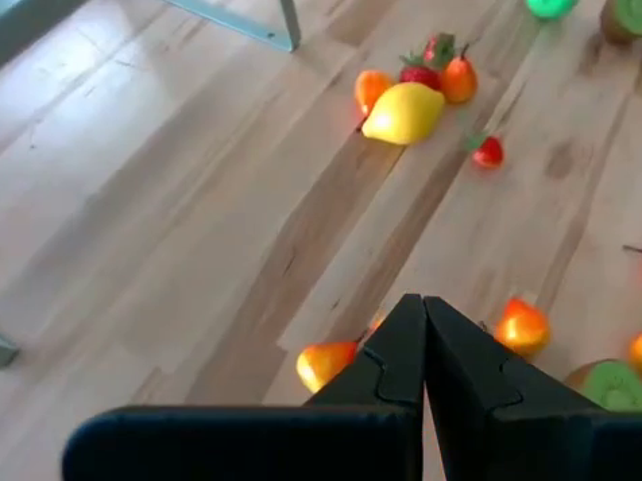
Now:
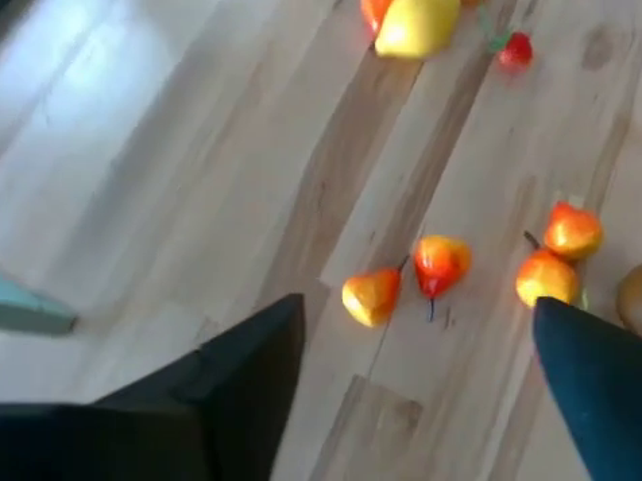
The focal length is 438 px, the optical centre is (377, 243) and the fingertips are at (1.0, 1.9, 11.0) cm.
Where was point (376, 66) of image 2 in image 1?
[361, 145]
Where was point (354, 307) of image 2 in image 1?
[307, 377]
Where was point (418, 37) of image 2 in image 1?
[402, 126]
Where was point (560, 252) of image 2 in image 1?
[509, 346]
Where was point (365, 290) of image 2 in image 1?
[321, 361]
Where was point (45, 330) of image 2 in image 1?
out of view
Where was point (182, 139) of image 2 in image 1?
[164, 187]
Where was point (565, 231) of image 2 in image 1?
[516, 326]
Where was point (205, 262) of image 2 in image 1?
[165, 310]
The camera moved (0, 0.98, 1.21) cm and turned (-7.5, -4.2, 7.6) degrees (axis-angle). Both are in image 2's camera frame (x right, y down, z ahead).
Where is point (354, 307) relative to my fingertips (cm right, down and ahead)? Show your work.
In image 1: (307, 377)
Lens distortion: small
With the camera's turn undone = (307, 377) rotated by (7.5, 4.2, -7.6) degrees = (355, 321)
Shift in y = 321 − 307 = 14 px
Pixels from centre = 321 − 243 = 78 px
Depth = (focal length × move down − pixels from centre × move ahead) ÷ shift = (438 × 0.98 − 78 × 1.21) ÷ 14 = (429.24 − 94.38) ÷ 14 = 334.86 ÷ 14 = 23.9 cm
Right of the camera = (x − centre x) × depth ÷ focal length = (354 − 377) × 23.9 ÷ 438 = -1.3 cm
Down from the camera = (y − centre y) × depth ÷ focal length = (307 − 243) × 23.9 ÷ 438 = 3.5 cm
Offset = (right, down, depth) − fingertips = (-1.3, 3.5, 23.9) − (1.0, 1.9, 11.0) = (-2.3, 1.6, 12.9) cm
Would the fingertips close on that exact spot? no
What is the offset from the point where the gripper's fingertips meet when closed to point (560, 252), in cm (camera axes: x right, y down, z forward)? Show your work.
In image 1: (509, 346)
Lens distortion: small
With the camera's turn undone = (509, 346) rotated by (7.5, 4.2, -7.6) degrees = (551, 269)
Shift in y = 269 − 252 = 17 px
Pixels from centre = 269 − 243 = 26 px
Depth = (focal length × move down − pixels from centre × move ahead) ÷ shift = (438 × 0.98 − 26 × 1.21) ÷ 17 = (429.24 − 31.46) ÷ 17 = 397.78 ÷ 17 = 23.4 cm
Right of the camera = (x − centre x) × depth ÷ focal length = (560 − 377) × 23.4 ÷ 438 = 9.8 cm
Down from the camera = (y − centre y) × depth ÷ focal length = (252 − 243) × 23.4 ÷ 438 = 0.5 cm
Offset = (right, down, depth) − fingertips = (9.8, 0.5, 23.4) − (1.0, 1.9, 11.0) = (8.8, -1.4, 12.4) cm
Would the fingertips close on that exact spot? no
